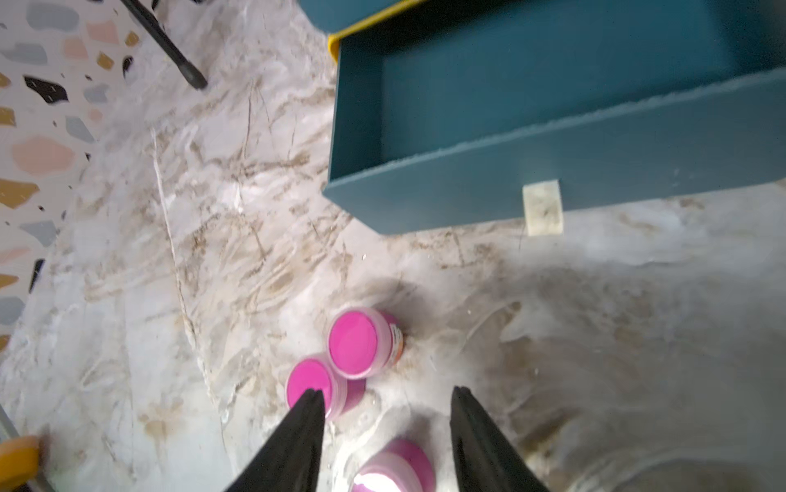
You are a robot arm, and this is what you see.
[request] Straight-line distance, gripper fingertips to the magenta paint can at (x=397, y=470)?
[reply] ~5.2 cm
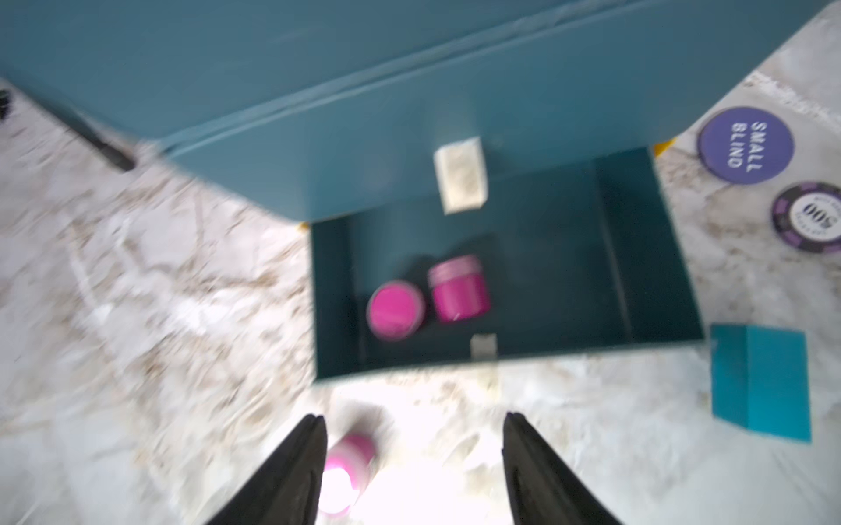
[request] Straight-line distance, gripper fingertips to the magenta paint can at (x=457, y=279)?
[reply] ~9.8 cm
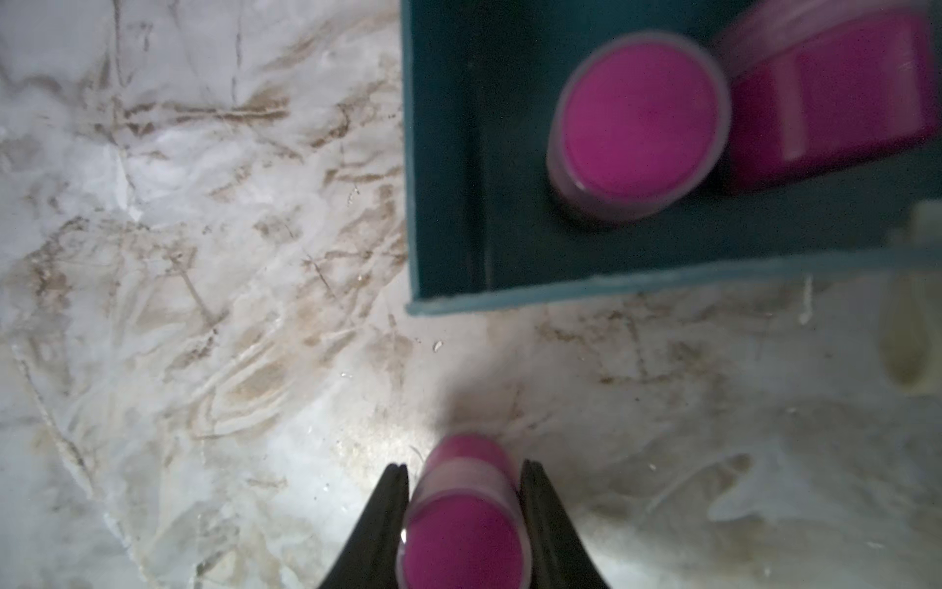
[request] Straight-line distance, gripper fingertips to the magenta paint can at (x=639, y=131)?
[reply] ~9.3 cm
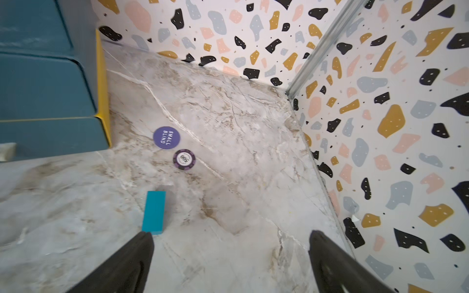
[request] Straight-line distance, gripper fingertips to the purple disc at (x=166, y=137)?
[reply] ~25.8 cm
